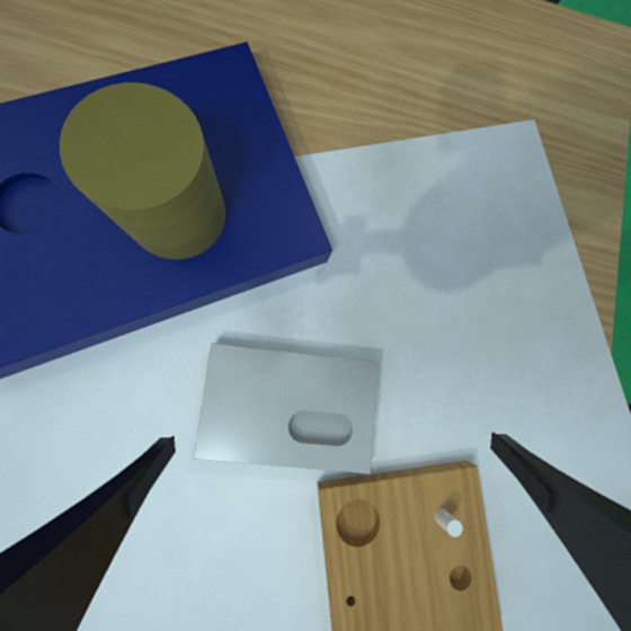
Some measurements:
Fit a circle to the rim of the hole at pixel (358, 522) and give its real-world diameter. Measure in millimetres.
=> Approx. 24 mm
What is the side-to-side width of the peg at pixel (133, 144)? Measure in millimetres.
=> Approx. 53 mm
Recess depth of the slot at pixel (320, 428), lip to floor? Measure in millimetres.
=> Approx. 8 mm
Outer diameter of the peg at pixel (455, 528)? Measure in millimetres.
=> Approx. 8 mm
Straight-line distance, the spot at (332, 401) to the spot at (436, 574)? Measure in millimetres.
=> Approx. 109 mm
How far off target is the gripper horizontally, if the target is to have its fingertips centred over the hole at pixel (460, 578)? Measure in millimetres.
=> Approx. 129 mm
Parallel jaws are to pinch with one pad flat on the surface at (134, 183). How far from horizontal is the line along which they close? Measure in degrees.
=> Approx. 90°
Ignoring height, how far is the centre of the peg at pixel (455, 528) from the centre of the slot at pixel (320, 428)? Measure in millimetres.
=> Approx. 84 mm
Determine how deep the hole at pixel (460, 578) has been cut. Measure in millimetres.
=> Approx. 9 mm
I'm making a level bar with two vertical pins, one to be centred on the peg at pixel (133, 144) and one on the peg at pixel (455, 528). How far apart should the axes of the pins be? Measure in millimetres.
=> Approx. 224 mm
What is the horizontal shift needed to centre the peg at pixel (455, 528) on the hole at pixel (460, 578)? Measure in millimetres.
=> Approx. 34 mm
